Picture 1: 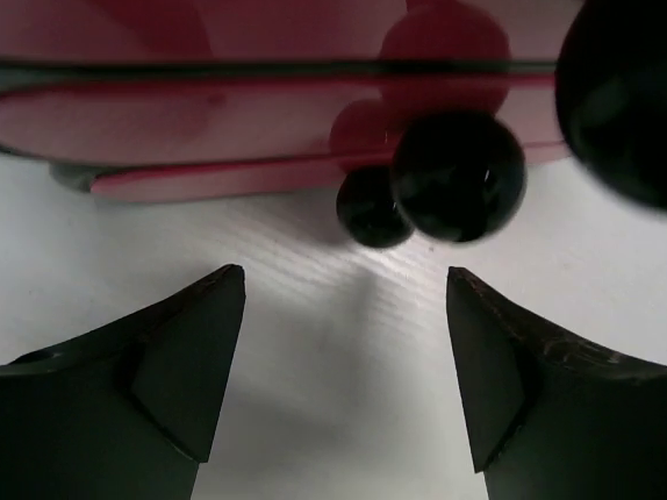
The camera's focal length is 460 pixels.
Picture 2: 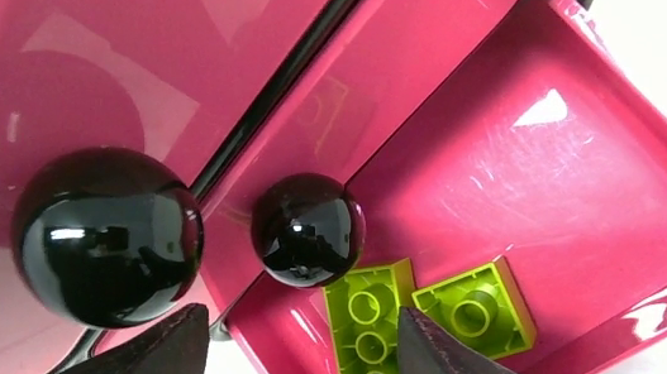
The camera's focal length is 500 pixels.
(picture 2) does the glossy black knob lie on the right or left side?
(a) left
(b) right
(a)
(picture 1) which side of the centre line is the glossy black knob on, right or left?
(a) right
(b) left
(a)
